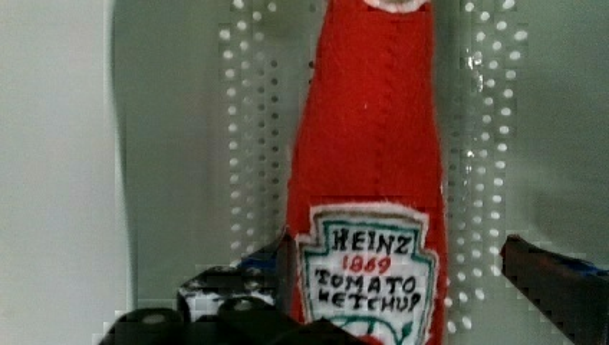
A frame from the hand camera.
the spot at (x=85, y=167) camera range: 19.7 cm
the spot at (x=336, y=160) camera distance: 16.2 cm
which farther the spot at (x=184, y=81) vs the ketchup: the spot at (x=184, y=81)
